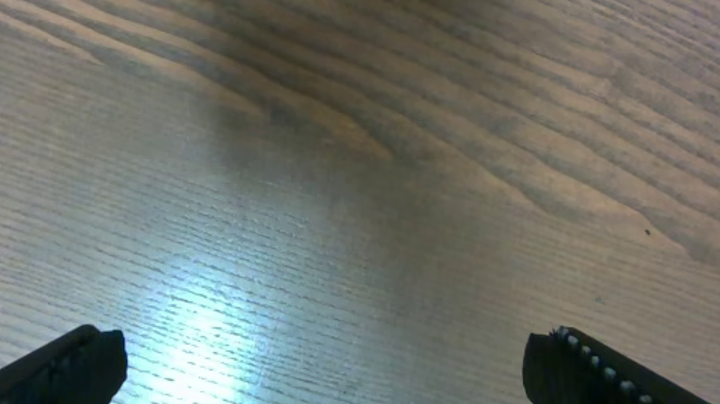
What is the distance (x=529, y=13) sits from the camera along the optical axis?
22.5cm

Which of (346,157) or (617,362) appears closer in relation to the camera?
(617,362)

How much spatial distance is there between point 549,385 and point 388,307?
127 millimetres

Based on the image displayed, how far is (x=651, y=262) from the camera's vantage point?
246mm

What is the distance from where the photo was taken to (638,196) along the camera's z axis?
24.2 cm

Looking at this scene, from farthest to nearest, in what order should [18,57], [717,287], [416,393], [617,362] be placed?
[717,287], [416,393], [18,57], [617,362]

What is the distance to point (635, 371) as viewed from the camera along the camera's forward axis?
7.9cm

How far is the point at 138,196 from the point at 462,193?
149 mm

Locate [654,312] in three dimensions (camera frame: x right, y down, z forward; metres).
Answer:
(0.149, 0.056, 0.249)

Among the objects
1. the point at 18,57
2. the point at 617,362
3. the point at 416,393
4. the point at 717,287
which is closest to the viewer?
the point at 617,362

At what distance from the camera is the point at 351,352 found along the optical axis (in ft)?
0.741

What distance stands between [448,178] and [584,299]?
3.67 inches

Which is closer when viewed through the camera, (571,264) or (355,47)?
(355,47)

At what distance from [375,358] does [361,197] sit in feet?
0.255

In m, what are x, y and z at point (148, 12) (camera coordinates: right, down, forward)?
(-0.093, -0.083, 0.197)

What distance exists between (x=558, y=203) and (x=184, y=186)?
0.178m

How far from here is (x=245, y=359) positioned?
0.218m

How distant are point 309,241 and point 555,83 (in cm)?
14.0

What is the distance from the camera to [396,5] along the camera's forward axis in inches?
8.43

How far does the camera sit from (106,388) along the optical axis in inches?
3.87

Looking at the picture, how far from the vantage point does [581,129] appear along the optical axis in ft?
0.768

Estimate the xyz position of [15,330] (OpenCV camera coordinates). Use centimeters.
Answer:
(-15.4, 5.8, 20.0)

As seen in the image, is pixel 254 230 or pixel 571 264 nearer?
pixel 254 230
